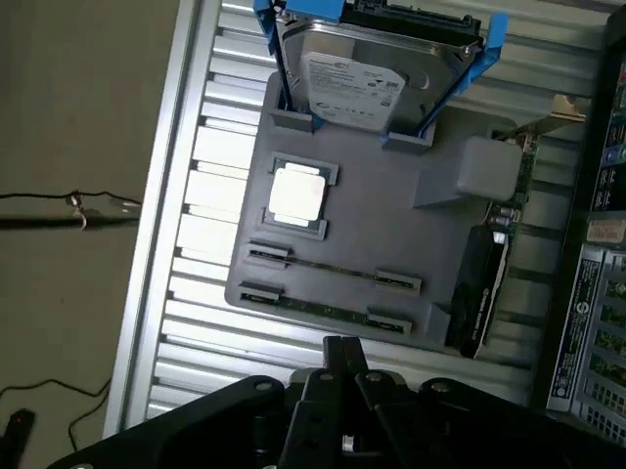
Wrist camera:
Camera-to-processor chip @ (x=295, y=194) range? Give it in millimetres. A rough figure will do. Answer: 318 mm.
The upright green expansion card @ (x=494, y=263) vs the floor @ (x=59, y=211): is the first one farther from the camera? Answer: Nope.
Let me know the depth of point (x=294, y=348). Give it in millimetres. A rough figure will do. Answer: 345 mm.
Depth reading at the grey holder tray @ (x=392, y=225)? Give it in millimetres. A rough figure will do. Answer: 329 mm.
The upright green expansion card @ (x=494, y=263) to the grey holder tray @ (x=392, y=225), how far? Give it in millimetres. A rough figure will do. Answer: 95 mm.
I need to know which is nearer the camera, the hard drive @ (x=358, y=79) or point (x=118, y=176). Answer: The hard drive @ (x=358, y=79).
